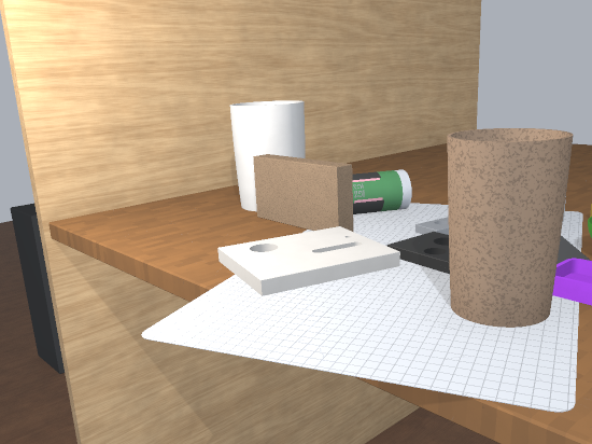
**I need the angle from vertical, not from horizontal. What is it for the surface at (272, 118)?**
approx. 0°

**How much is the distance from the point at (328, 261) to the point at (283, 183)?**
approx. 25 cm

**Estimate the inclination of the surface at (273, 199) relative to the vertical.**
approx. 0°

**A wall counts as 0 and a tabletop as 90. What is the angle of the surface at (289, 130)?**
approx. 1°

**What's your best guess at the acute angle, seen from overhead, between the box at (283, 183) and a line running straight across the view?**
approx. 49°

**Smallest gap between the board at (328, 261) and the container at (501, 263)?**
approx. 11 cm

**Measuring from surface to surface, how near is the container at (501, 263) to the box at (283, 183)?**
approx. 25 cm

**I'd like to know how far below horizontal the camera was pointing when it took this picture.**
approx. 14°

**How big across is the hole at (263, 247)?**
approx. 3 cm

